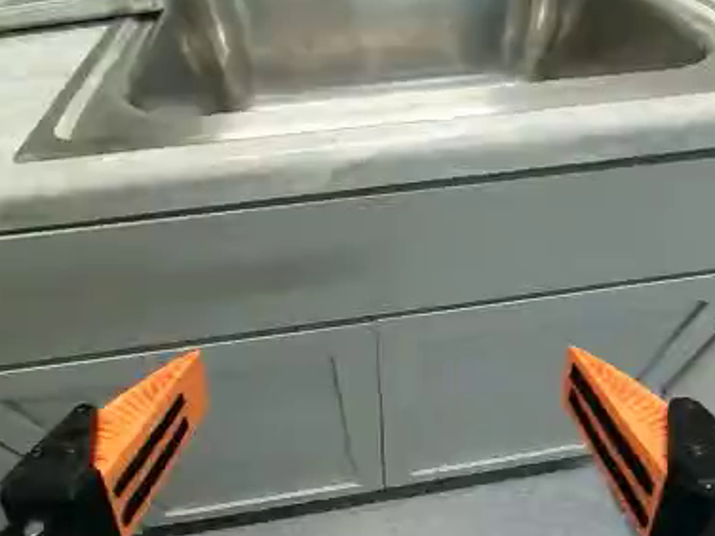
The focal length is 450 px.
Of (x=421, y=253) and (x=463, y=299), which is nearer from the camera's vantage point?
(x=421, y=253)

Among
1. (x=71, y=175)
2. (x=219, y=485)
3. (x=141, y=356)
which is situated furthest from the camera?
(x=219, y=485)

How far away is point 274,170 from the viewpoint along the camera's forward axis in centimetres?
31.5

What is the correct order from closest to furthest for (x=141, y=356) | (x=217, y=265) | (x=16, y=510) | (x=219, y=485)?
(x=16, y=510) → (x=217, y=265) → (x=141, y=356) → (x=219, y=485)

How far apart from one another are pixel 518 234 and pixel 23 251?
0.382 metres

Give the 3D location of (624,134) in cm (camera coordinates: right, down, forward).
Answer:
(19.6, -9.8, 32.2)

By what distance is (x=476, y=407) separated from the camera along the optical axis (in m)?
0.693

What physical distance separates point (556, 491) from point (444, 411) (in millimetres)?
443

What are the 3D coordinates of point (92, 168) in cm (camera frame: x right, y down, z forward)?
(-17.7, -6.7, 31.2)

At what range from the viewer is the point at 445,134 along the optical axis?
0.317m

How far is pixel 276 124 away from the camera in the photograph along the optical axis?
333 mm

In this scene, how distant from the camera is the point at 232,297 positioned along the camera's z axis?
15.91 inches

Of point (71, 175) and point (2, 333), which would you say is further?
point (2, 333)

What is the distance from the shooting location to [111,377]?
1.564ft

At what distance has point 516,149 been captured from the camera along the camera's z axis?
1.056 ft

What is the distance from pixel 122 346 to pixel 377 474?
0.566 metres

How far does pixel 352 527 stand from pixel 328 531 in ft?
0.161

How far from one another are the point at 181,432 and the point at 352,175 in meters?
0.207

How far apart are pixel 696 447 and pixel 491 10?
731mm

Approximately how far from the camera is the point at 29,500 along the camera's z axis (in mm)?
107

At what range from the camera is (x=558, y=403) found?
726 millimetres

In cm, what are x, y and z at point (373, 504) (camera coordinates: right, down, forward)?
(3.4, 48.3, 93.6)

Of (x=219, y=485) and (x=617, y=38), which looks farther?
(x=219, y=485)
